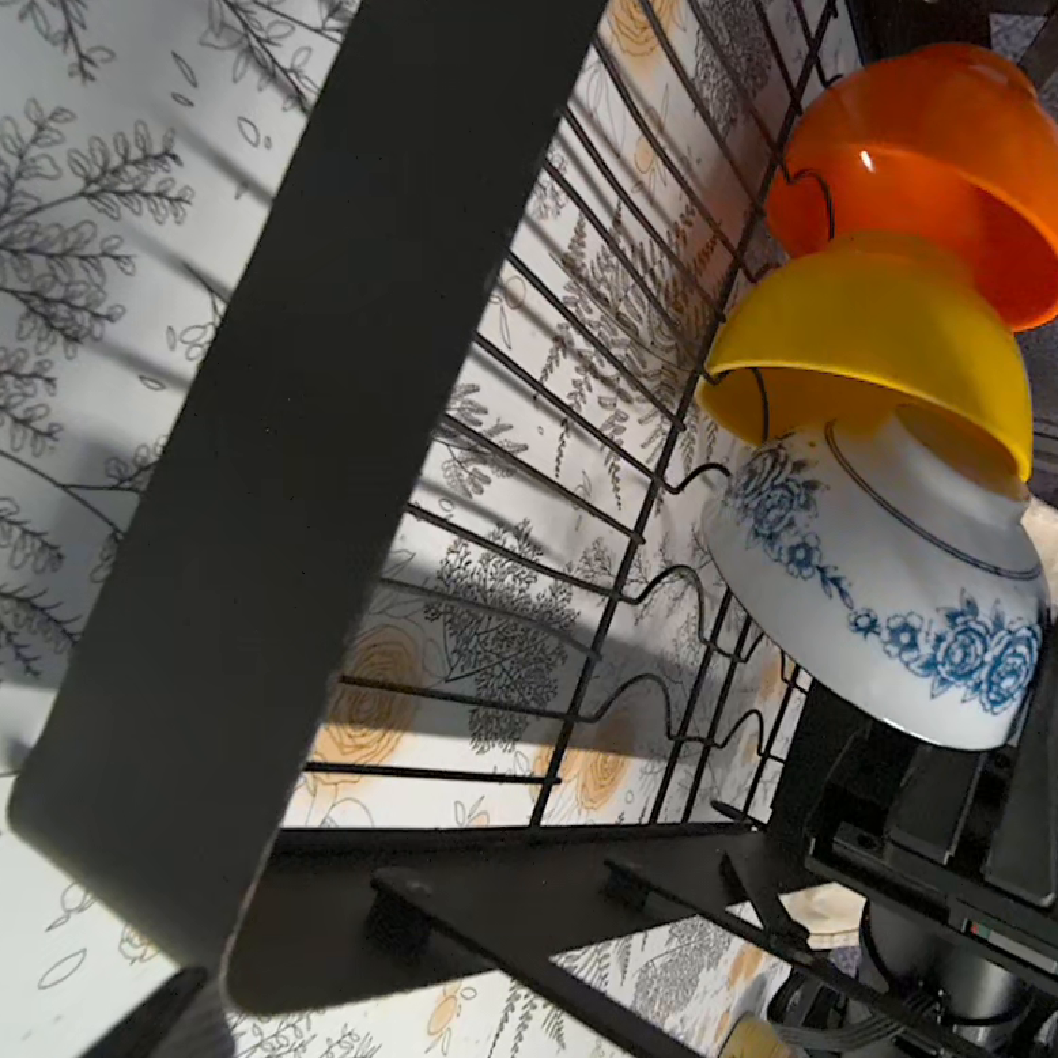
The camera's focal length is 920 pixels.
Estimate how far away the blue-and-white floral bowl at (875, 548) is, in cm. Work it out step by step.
True span ~ 9.1 cm
Opposite edges: (759, 449), (1031, 675)
Span in pixels = sqrt((1031 - 759)**2 + (675 - 449)**2) = 354 px
Distance = focal length * true span / span in pixels = 920 * 9.1 / 354 = 23.6 cm
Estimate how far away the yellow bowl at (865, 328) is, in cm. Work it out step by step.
True span ~ 9.1 cm
Opposite edges: (725, 323), (1023, 366)
Span in pixels = sqrt((1023 - 725)**2 + (366 - 323)**2) = 301 px
Distance = focal length * true span / span in pixels = 920 * 9.1 / 301 = 27.8 cm
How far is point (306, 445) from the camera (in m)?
0.127
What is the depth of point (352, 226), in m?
0.136
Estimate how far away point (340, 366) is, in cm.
12.9
